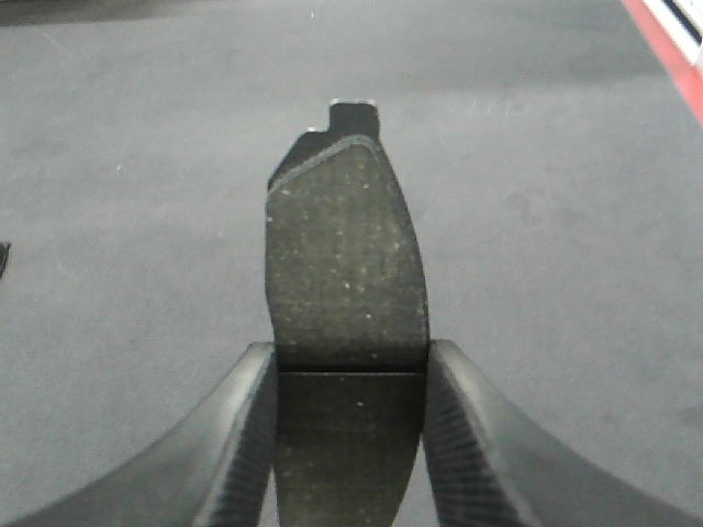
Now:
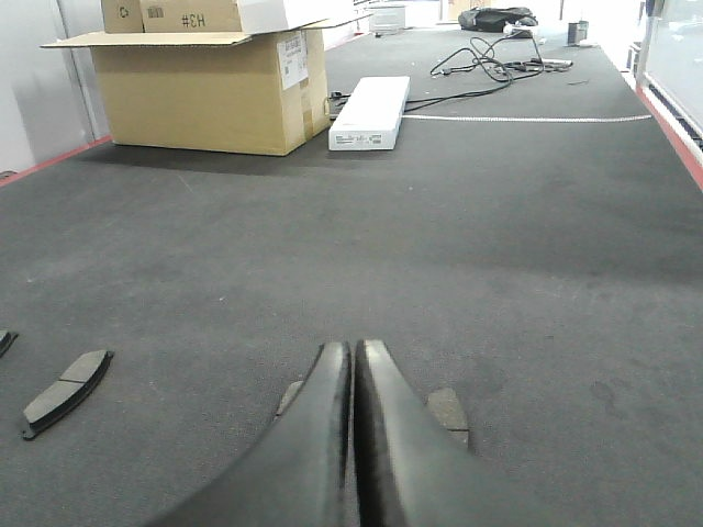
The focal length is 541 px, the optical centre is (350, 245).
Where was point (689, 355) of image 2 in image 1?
[598, 153]
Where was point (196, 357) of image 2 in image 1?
[103, 233]
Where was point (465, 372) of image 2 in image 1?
hidden
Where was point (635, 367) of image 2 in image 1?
[548, 173]
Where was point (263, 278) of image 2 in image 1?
[162, 138]
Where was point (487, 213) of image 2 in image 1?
[396, 34]
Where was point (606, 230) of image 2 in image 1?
[518, 36]
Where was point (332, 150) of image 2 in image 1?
out of view
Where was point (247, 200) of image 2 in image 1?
[128, 51]
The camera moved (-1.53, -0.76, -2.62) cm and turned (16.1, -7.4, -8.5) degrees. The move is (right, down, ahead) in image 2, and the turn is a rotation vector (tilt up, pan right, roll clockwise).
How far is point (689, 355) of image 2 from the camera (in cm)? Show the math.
In image 1: (598, 153)
Lens distortion: small
Corrected for the turn = (598, 153) rotated by (-16.1, 7.4, 8.5) degrees = (689, 351)
Disparity in y = 351 - 355 = -4 px, too small to triangulate
Depth ≈ 52.1 cm
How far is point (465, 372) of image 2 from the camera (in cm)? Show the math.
In image 1: hidden, so can't triangulate
Depth ≈ 51.5 cm
